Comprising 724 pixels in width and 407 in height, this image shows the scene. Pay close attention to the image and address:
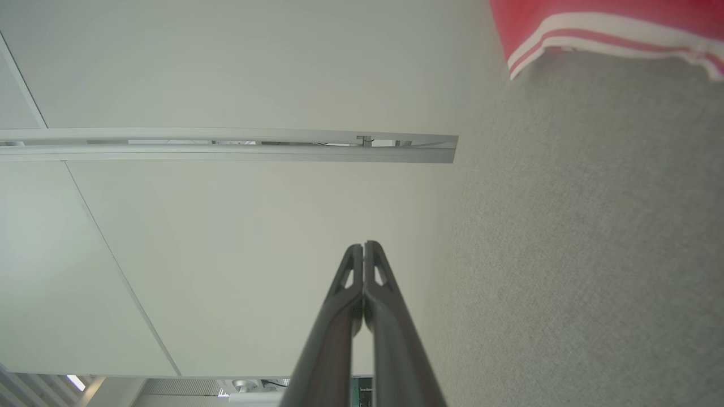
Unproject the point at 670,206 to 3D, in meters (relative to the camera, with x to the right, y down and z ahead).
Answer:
(0.139, -0.009, 0.118)

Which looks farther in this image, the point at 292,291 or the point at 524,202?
the point at 292,291

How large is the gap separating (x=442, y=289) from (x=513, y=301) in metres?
0.185

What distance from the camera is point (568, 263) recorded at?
0.575 ft

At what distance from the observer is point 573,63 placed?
0.585 feet

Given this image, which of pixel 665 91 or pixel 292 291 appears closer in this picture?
pixel 665 91

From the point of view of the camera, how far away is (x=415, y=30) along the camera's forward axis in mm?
558

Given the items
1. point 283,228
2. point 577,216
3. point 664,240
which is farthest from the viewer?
point 283,228

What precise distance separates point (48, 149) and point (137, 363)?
83.9cm

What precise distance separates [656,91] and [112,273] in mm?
1208

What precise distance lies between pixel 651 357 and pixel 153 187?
94.3cm

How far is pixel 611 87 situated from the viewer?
15.1 cm

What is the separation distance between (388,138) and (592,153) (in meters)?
0.537

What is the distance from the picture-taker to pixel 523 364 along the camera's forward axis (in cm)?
21.3

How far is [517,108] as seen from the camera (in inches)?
9.53

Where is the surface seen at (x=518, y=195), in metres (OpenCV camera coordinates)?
(0.133, -0.026, 0.233)

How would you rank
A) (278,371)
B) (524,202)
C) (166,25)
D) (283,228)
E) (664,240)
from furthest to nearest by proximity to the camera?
(278,371) → (283,228) → (166,25) → (524,202) → (664,240)

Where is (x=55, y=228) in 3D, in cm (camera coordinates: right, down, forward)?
(-90.4, 0.6, 78.4)

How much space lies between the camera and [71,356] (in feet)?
3.465

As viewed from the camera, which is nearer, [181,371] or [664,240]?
[664,240]

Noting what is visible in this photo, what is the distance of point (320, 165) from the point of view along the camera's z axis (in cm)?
70.6

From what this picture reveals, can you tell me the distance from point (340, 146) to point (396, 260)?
36.7cm

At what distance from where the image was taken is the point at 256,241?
81.4 cm
